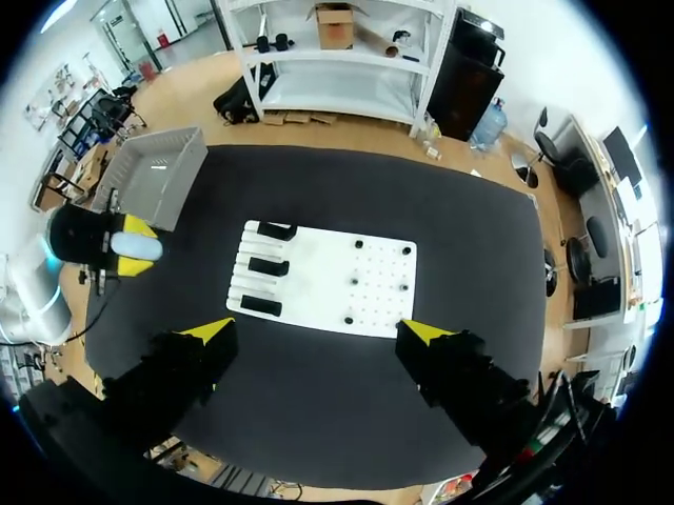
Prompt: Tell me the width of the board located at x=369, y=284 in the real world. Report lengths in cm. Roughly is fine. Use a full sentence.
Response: The board located at x=369, y=284 is approximately 16 cm in width.

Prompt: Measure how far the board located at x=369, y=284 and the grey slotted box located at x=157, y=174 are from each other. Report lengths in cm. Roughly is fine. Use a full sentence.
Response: The Euclidean distance from the board located at x=369, y=284 to the grey slotted box located at x=157, y=174 measures 58 cm.

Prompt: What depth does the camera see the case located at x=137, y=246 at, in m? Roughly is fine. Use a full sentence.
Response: Seen from the camera, the case located at x=137, y=246 lies at a depth of 0.15 m.

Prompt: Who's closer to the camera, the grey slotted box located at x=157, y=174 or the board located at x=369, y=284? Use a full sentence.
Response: Of the grey slotted box located at x=157, y=174 and the board located at x=369, y=284, the shallower in depth is the board.

